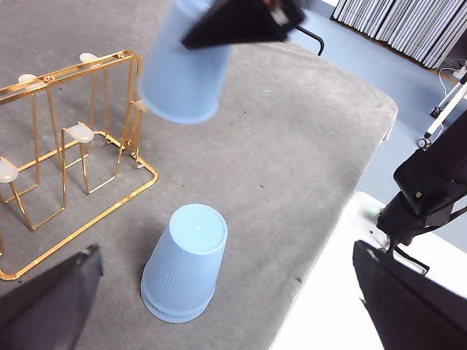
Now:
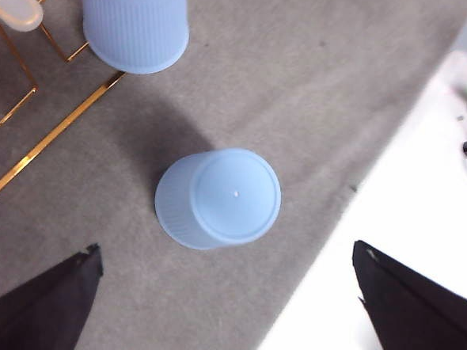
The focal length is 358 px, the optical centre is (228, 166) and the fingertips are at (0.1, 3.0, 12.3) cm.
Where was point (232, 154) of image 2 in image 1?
[194, 207]
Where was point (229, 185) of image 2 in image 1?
[194, 223]
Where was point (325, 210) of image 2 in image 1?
[278, 295]
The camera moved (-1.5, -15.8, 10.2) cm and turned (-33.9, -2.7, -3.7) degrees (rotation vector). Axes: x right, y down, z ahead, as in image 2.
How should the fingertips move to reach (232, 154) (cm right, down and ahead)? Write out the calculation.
In image 1: (194, 207)
Lens distortion: small
With the camera's turn undone = (194, 207) rotated by (33.9, 2.7, 3.7) degrees = (213, -21)
Parallax in y = -21 - 154 = -175 px
Pixels from centre = -21 - 166 = -187 px
Depth = (focal length * move down - pixels from centre * move ahead) / parallax = (358 * (-15.8) - (-187) * 10.2) / (-175) = (-5656.4 - (-1907.4)) / (-175) = -3749 / (-175) = 21.4 cm
Right of the camera = (x - centre x) * depth / focal length = (232 - 228) * 21.4 / 358 = 0.2 cm
Down from the camera = (y - centre y) * depth / focal length = (154 - 166) * 21.4 / 358 = -0.7 cm
Offset = (right, down, depth) - fingertips = (0.2, -0.7, 21.4) - (0.1, 3.0, 12.3) = (0.1, -3.7, 9.1) cm
Between the fingers? no
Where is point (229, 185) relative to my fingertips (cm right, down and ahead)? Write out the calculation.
In image 1: (194, 223)
Lens distortion: small
With the camera's turn undone = (194, 223) rotated by (33.9, 2.7, 3.7) degrees = (213, -2)
Parallax in y = -2 - 185 = -187 px
Pixels from centre = -2 - 166 = -168 px
Depth = (focal length * move down - pixels from centre * move ahead) / parallax = (358 * (-15.8) - (-168) * 10.2) / (-187) = (-5656.4 - (-1713.6)) / (-187) = -3942.8 / (-187) = 21.1 cm
Right of the camera = (x - centre x) * depth / focal length = (229 - 228) * 21.1 / 358 = 0.1 cm
Down from the camera = (y - centre y) * depth / focal length = (185 - 166) * 21.1 / 358 = 1.1 cm
Offset = (right, down, depth) - fingertips = (0.1, 1.1, 21.1) - (0.1, 3.0, 12.3) = (0.0, -1.9, 8.8) cm
Between the fingers? no
